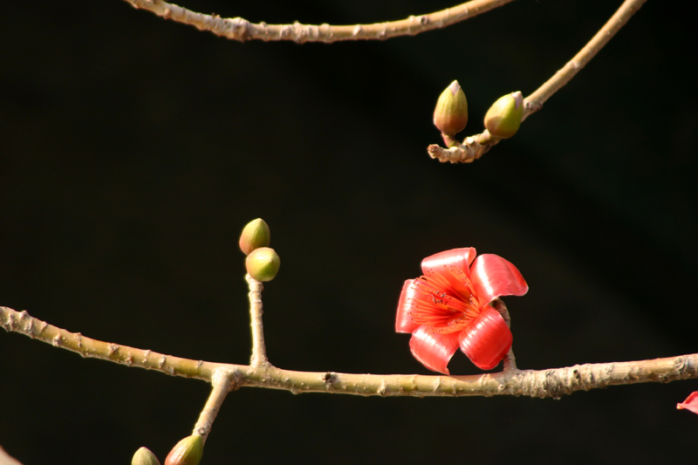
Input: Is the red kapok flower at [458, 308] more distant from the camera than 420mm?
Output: Yes
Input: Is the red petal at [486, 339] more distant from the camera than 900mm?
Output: No
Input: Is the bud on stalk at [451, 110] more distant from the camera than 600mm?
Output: Yes
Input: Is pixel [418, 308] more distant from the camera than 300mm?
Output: Yes
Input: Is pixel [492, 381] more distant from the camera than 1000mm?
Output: No
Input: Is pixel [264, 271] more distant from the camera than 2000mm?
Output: No
